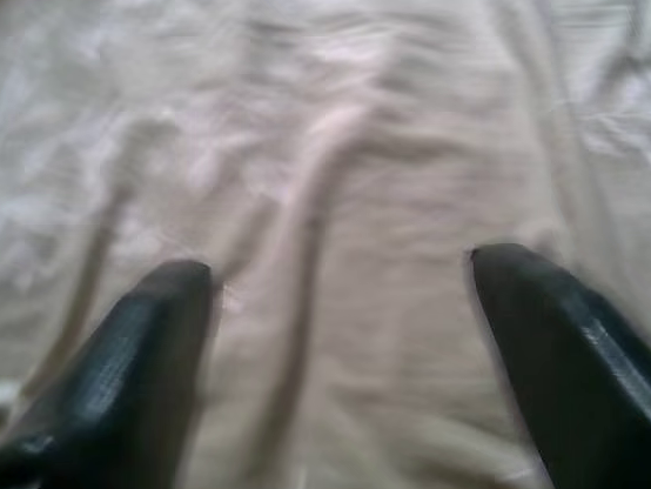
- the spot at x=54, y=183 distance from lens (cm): 29.3
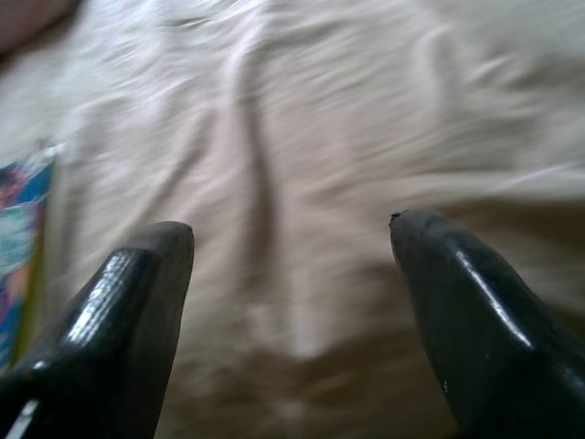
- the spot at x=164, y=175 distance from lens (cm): 23.9
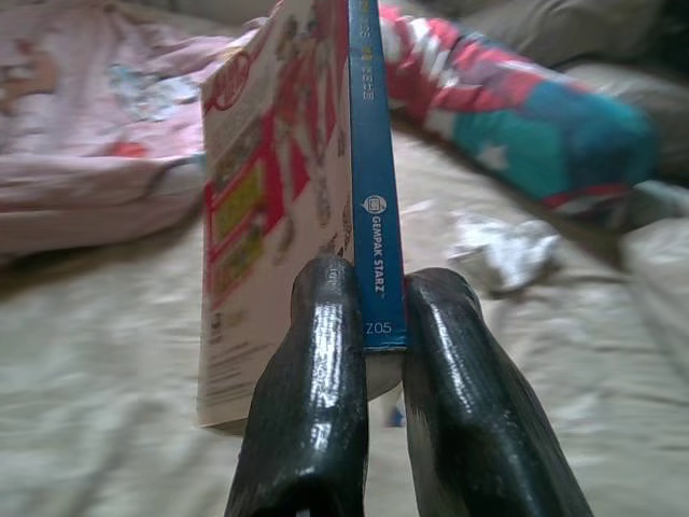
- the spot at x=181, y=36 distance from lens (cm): 101.9
